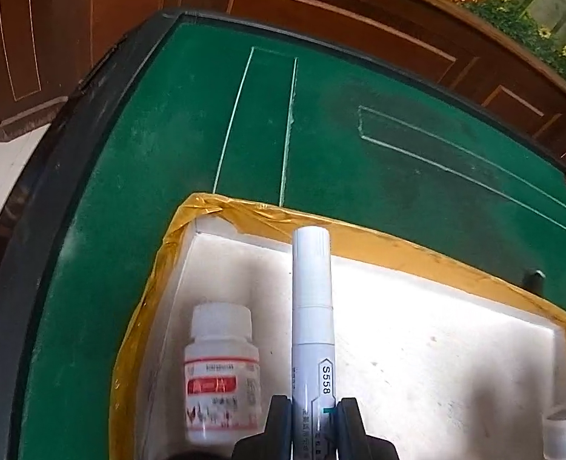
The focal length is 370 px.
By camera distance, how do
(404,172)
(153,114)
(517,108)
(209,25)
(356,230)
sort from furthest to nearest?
(517,108) > (209,25) > (404,172) > (153,114) > (356,230)

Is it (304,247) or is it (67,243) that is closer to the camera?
(304,247)

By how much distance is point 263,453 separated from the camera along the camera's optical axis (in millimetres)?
80

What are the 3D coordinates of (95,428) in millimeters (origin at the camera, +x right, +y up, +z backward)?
(-94, -91, -145)

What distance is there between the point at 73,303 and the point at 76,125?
0.438ft

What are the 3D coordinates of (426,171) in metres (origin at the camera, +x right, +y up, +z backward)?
(0.128, 0.058, -0.319)

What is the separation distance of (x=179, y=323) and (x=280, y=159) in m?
0.144

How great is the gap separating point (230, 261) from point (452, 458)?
17.5 centimetres

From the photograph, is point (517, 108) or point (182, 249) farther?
point (517, 108)

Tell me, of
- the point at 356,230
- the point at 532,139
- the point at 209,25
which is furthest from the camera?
the point at 532,139

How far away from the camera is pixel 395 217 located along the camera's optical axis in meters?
0.274

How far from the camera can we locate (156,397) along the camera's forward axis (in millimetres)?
156

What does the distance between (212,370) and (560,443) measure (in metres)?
0.158

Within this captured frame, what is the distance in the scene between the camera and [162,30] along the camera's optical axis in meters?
0.320

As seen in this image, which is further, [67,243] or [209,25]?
[209,25]

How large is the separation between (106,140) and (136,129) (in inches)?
0.91

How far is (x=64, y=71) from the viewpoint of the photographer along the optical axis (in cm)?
101.1

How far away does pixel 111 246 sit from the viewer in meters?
0.199

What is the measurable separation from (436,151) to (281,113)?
158mm

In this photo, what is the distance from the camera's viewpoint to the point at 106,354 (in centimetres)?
16.6

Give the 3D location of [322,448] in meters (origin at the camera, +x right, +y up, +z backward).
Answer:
(0.011, -0.066, -0.099)

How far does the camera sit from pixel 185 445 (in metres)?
0.145

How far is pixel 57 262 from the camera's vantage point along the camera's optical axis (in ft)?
0.604
